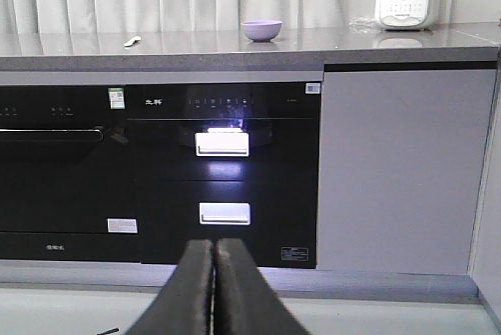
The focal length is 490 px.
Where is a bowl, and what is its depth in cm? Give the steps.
Position in the image: (259, 30)
Opposite edges: (244, 31), (279, 31)
Size in pixels = 279 - 244 = 35 px
Physical size: about 11.3 cm
Distance = focal length * physical size / size in pixels = 490 * 11.3 / 35 = 158.2 cm
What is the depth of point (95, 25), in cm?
205.6
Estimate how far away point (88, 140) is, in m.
1.531
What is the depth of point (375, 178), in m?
1.472
